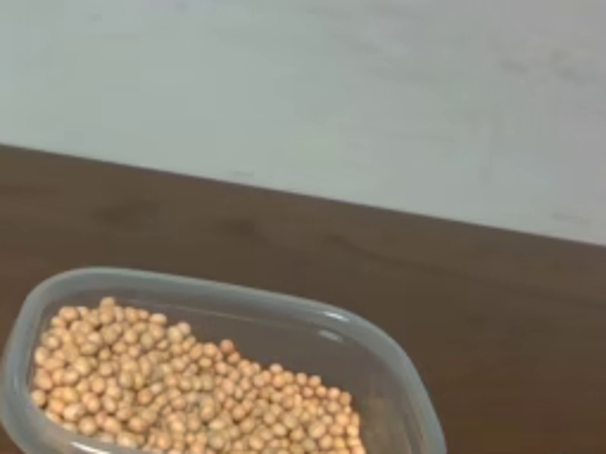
### Estimate how far from the lens the surface at (15, 120) is. Answer in m. Round it. Just the number.
0.57

### When you look at this picture and think about how far things are from the camera, which would you say is nearer, the surface at (229, 352) or the surface at (383, 324)?
surface at (229, 352)

### Guess how far the surface at (264, 279) is from the lens. Answer in m. Round it. Just the number.
0.51

